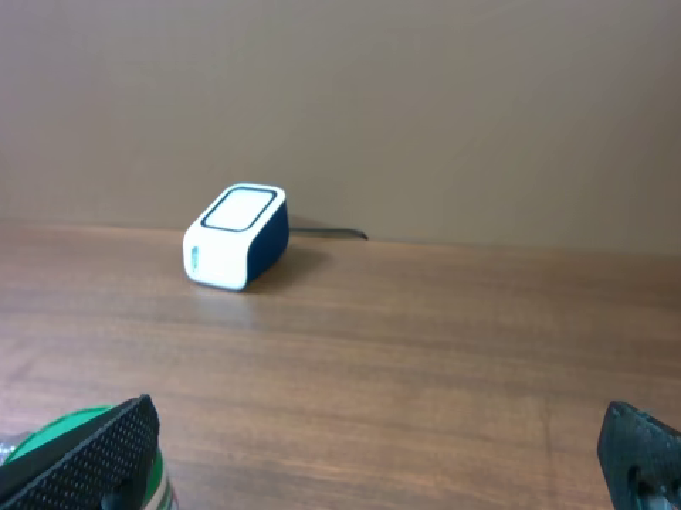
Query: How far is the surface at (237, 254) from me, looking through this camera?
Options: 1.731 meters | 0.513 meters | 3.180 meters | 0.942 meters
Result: 0.513 meters
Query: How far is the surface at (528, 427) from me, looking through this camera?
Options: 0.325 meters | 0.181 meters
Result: 0.325 meters
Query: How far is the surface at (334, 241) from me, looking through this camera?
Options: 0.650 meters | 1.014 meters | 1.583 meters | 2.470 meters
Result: 0.650 meters
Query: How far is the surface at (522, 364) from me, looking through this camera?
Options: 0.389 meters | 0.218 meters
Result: 0.389 meters
